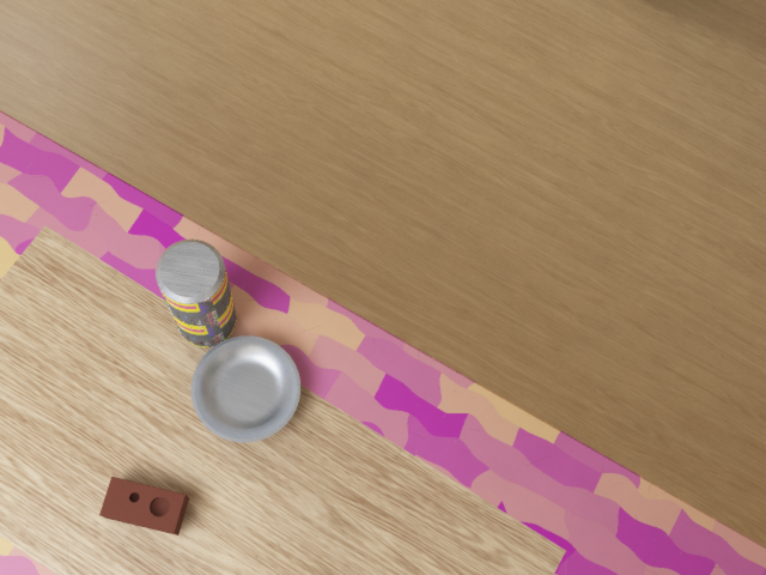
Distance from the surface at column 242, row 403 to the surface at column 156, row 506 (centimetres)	11.2 cm
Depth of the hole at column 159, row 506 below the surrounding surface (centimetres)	0.6 cm
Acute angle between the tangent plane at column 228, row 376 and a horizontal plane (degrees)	1 deg
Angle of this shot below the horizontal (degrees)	70 deg
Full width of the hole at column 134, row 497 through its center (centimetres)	0.8 cm
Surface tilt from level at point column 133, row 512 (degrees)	0 deg
